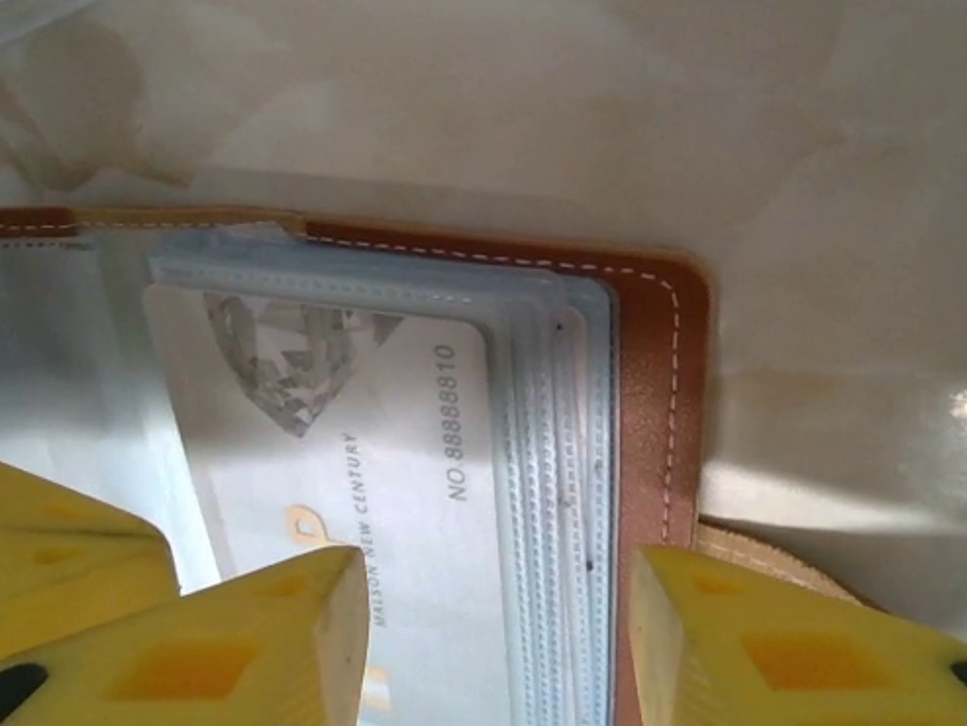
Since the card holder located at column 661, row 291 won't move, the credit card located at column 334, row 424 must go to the right in the image to meet it.
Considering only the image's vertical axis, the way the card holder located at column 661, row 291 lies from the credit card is up.
